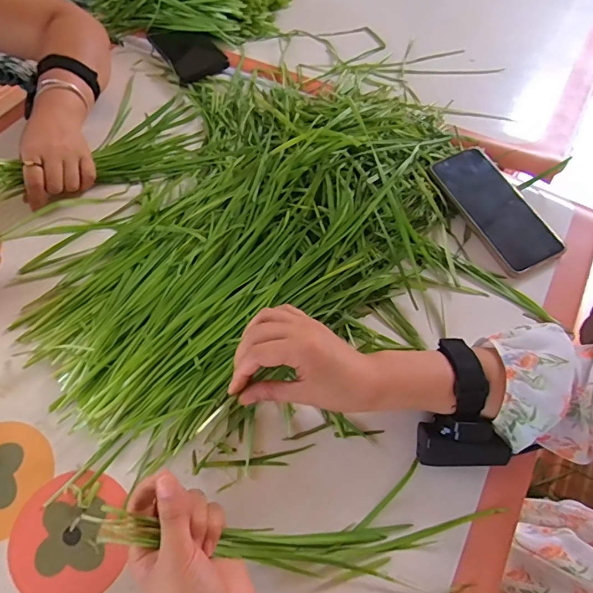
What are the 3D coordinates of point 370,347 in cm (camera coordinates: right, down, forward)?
(7.4, 5.1, 43.9)

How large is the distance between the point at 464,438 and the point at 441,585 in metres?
0.112

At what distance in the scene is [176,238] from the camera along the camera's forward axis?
49.0cm

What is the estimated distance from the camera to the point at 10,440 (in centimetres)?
40.0

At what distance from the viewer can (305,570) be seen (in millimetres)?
335

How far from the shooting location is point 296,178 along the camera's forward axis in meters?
0.486

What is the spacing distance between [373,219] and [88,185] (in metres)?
0.360

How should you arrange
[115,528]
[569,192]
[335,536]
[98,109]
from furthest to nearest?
1. [569,192]
2. [98,109]
3. [335,536]
4. [115,528]

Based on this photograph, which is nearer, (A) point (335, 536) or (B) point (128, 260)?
(A) point (335, 536)

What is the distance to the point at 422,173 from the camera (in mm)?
531

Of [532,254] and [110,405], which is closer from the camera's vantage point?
[110,405]

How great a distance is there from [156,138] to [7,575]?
0.513 metres

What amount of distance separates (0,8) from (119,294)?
513 millimetres

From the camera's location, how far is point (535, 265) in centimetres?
47.6

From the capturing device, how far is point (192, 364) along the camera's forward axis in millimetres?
406

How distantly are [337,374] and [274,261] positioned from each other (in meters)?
0.160

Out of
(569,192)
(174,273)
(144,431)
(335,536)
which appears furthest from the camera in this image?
(569,192)

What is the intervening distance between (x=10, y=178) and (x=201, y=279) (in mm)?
278

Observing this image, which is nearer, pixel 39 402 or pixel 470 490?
pixel 470 490

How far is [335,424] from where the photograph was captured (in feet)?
1.318

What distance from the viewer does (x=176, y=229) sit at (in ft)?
1.577

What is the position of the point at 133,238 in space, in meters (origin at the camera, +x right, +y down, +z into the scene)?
(-0.189, -0.067, 0.507)

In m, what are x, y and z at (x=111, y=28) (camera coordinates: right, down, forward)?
(-0.333, -0.481, 0.787)
